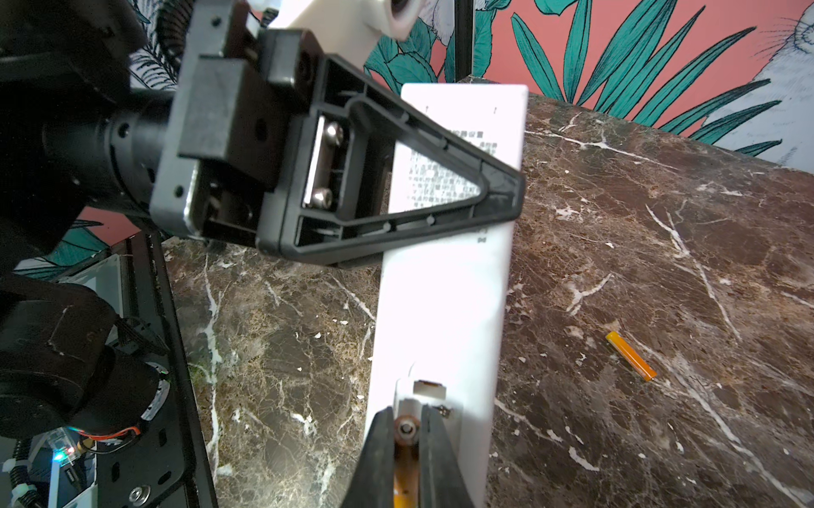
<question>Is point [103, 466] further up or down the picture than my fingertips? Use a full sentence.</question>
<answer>Point [103, 466] is further down in the picture.</answer>
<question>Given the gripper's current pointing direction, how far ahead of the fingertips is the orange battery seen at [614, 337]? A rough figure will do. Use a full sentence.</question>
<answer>The gripper's remaining advance to be level with the orange battery seen at [614, 337] is 6 in.</answer>
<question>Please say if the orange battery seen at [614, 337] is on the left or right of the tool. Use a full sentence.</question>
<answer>With respect to the fingers, the orange battery seen at [614, 337] is located on the right.</answer>
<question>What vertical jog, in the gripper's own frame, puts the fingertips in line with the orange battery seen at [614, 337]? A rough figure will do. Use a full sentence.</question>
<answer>In the gripper's own frame, the vertical correction needed to align with the orange battery seen at [614, 337] is 3 in down.</answer>
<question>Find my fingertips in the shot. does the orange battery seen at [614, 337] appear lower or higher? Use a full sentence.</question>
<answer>The orange battery seen at [614, 337] is higher in the shot.</answer>
